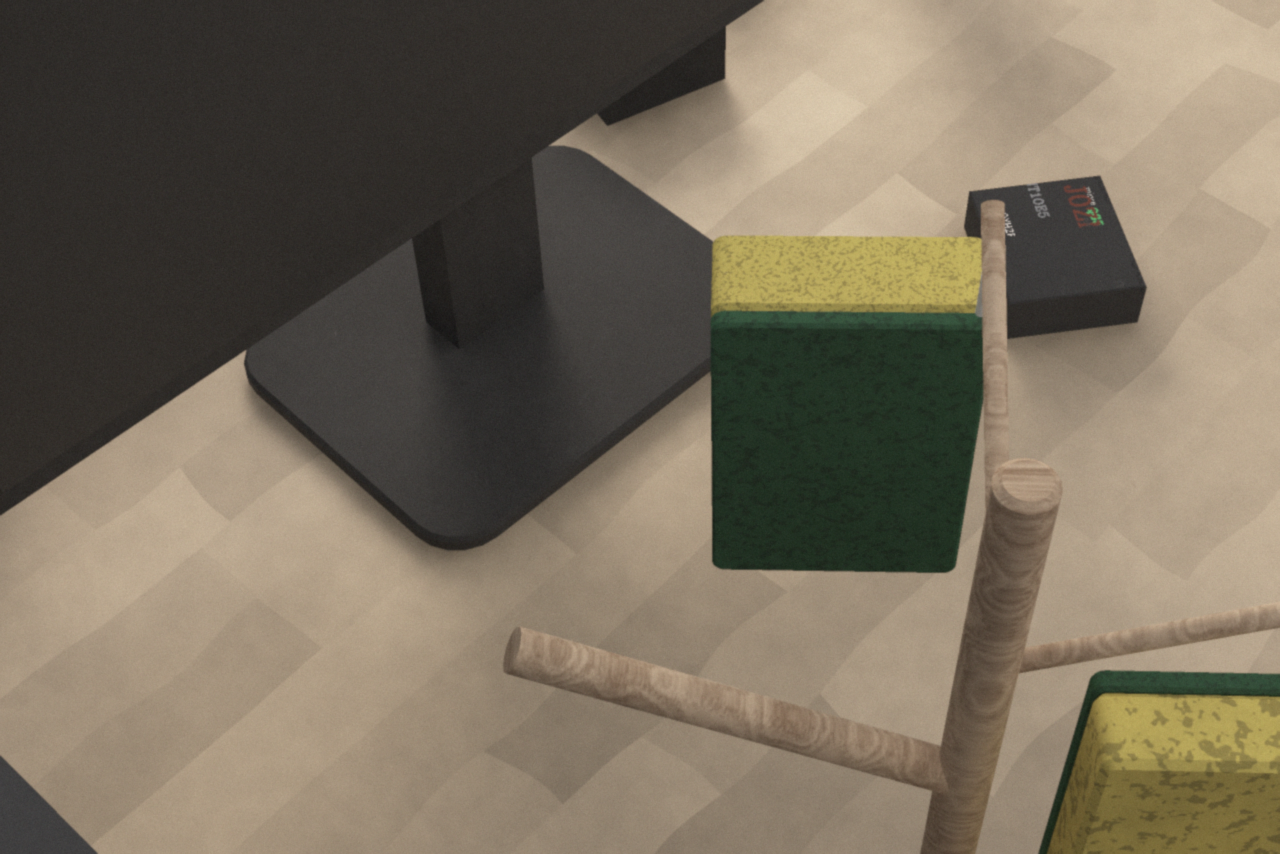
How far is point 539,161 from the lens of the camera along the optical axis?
101.1 centimetres

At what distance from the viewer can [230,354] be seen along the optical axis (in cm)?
79.6

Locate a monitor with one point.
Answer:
(308, 179)

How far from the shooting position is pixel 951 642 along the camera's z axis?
83.4 cm

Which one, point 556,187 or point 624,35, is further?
point 556,187

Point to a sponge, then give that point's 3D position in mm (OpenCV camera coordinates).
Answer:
[843,401], at (56, -7, 535)

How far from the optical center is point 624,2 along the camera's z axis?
85.2cm

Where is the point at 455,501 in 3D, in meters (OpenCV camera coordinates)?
(-0.083, 0.034, 0.875)

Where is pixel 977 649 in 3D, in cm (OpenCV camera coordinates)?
(8.0, 5.3, 46.2)

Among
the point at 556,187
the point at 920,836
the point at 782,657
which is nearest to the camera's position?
the point at 920,836

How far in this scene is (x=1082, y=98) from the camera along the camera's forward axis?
1.044 meters

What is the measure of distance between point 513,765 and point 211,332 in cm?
21.5

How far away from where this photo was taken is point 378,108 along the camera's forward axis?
0.775 m

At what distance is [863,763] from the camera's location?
50.9 centimetres

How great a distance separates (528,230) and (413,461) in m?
0.123

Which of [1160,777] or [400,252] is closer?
[1160,777]

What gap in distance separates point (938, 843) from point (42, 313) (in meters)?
0.377

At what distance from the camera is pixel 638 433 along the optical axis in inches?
35.80

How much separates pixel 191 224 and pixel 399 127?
0.101 metres
